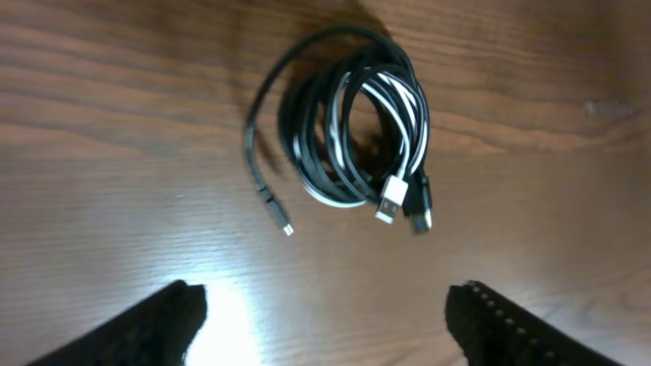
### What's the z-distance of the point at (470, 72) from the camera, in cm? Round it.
About 26 cm.

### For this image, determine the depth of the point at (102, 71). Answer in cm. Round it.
About 17 cm.

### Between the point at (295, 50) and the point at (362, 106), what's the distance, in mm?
About 60 mm apart.

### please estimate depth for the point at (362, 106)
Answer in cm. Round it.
Roughly 23 cm from the viewpoint.

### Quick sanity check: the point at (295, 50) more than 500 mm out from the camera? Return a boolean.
false

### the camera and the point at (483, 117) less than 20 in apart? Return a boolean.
true

